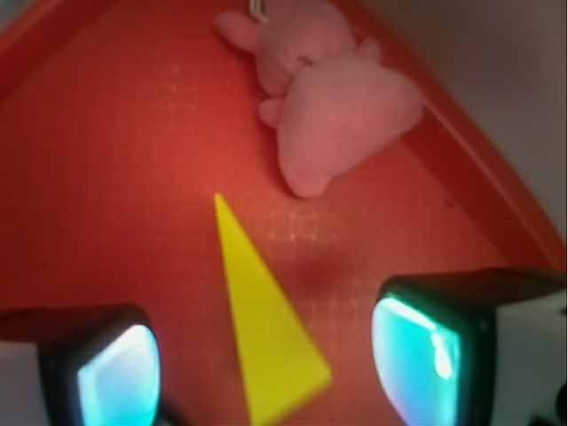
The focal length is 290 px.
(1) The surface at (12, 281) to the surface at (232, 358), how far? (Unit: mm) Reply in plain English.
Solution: That's roughly 90 mm.
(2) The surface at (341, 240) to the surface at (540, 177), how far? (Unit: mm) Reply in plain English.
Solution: That's roughly 87 mm.
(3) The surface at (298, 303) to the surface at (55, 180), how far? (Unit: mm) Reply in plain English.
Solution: That's roughly 107 mm.
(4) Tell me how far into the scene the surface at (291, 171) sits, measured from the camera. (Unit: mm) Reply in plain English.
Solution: Somewhere near 109 mm.
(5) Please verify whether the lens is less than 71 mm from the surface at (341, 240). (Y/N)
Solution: N
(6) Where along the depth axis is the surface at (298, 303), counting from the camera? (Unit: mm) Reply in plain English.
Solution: The surface at (298, 303) sits about 113 mm away.
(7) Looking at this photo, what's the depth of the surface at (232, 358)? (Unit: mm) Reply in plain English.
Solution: 110 mm from the camera.
